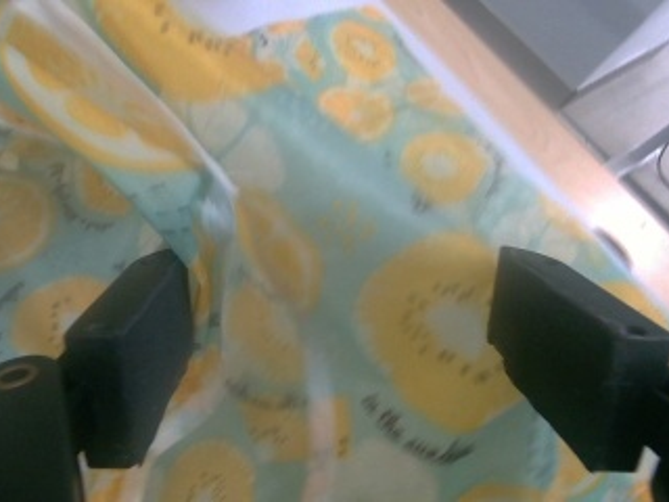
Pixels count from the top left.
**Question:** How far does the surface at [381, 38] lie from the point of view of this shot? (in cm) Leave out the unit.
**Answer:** 30.8

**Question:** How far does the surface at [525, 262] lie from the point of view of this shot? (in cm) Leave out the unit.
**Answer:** 9.3

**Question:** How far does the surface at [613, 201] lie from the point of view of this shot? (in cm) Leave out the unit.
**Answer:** 38.1

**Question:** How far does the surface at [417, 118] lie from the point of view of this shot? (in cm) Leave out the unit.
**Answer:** 27.7

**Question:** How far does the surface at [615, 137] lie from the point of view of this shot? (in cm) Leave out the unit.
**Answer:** 158.5

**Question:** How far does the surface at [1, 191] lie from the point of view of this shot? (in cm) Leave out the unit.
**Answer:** 19.8

